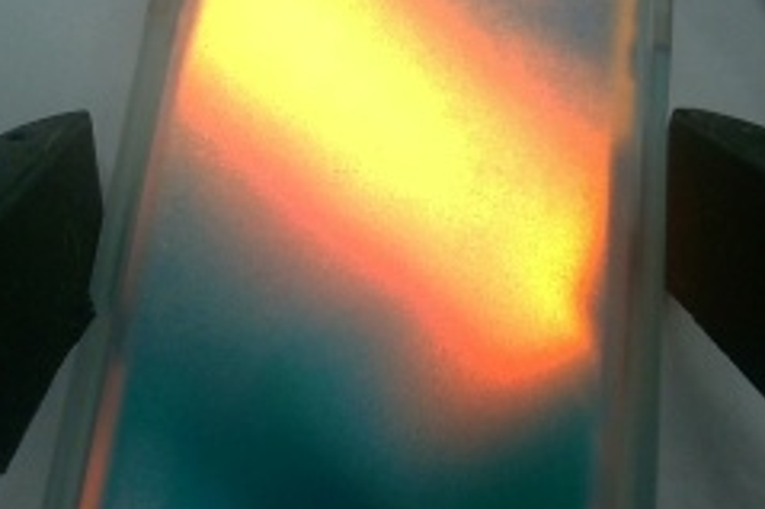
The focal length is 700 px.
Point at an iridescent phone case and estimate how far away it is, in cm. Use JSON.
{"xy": [366, 379], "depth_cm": 8.3}
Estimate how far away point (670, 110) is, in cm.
9.0
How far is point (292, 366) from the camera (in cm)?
8.3
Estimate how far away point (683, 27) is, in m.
0.104
